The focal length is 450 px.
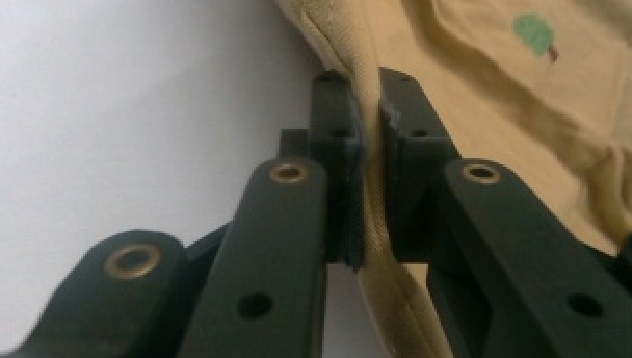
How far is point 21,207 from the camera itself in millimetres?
130

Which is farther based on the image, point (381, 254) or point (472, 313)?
point (381, 254)

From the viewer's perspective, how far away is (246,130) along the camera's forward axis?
0.535 feet

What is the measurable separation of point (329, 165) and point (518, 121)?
154mm

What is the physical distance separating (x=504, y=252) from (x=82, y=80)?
0.14 meters

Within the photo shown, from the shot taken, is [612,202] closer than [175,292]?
No

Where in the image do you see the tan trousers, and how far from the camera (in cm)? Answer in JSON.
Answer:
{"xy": [470, 3], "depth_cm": 22.0}

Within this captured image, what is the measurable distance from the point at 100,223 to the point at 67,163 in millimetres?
22

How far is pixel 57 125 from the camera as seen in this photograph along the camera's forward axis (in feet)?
0.46

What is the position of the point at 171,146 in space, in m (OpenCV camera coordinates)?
(-0.048, -0.011, 0.152)

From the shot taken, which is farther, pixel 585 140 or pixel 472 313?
pixel 585 140

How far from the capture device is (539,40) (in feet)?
0.75

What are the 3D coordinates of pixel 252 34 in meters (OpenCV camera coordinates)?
(-0.025, -0.058, 0.179)

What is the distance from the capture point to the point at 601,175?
0.692ft

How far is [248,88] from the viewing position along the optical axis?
0.557 feet

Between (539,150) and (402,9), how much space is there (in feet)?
0.30

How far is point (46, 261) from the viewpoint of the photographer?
0.421ft

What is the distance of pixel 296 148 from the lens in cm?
9.9
